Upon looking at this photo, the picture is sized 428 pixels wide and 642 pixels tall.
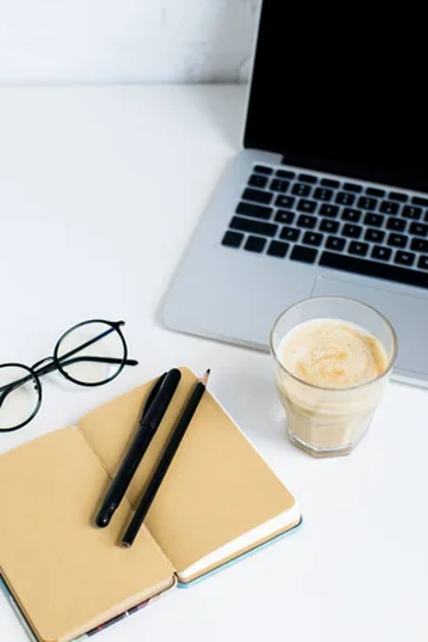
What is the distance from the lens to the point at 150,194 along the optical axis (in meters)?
0.96

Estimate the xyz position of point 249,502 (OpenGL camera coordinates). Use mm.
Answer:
(26, -136, -687)

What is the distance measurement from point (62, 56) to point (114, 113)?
9 cm

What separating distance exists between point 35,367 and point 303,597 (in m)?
0.30

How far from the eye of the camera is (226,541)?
665 millimetres

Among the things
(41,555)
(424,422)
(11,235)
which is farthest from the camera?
(11,235)

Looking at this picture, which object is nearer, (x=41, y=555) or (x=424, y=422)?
(x=41, y=555)

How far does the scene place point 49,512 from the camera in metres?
0.68

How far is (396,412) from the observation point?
2.56 feet

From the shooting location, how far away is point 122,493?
68 centimetres

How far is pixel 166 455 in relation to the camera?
0.70 m

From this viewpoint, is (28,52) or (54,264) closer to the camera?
(54,264)

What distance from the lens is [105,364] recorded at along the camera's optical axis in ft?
2.63

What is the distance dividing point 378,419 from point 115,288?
275 millimetres

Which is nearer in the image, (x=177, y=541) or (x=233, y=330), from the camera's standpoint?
(x=177, y=541)

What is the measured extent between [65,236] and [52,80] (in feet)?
0.93

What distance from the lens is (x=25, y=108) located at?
106 centimetres

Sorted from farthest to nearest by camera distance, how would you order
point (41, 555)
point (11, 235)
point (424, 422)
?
point (11, 235), point (424, 422), point (41, 555)

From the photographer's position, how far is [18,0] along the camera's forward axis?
3.34 feet

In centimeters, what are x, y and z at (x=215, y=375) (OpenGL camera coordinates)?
(0, -5, -80)

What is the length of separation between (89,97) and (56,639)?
67 cm

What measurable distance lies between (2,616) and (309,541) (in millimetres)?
232

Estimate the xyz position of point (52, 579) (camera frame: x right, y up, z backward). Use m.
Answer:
(-0.11, -0.18, -0.64)
